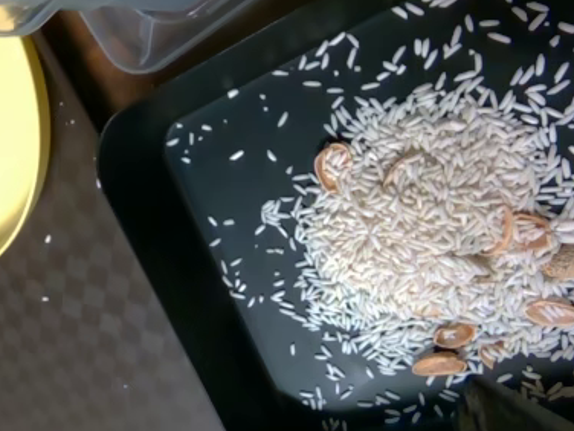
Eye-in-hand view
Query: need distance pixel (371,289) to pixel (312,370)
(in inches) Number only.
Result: 2.0
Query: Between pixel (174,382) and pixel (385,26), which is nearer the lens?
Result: pixel (385,26)
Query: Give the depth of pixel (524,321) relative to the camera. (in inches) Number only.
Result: 8.1
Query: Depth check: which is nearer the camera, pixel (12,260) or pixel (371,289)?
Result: pixel (371,289)
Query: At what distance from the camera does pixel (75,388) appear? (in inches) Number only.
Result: 10.6
